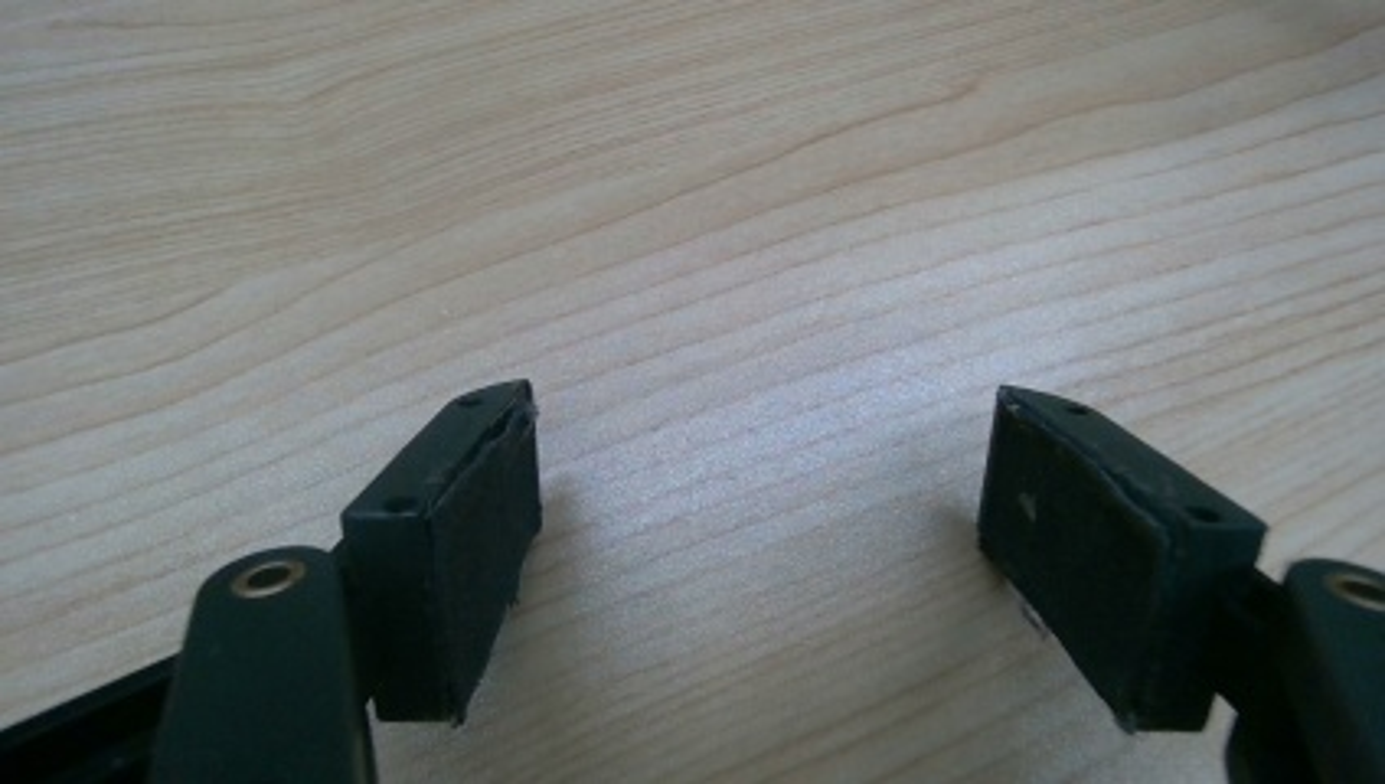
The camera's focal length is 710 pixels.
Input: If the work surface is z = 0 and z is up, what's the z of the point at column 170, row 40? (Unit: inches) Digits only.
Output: 0.0
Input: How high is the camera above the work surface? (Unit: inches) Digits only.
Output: 4.0
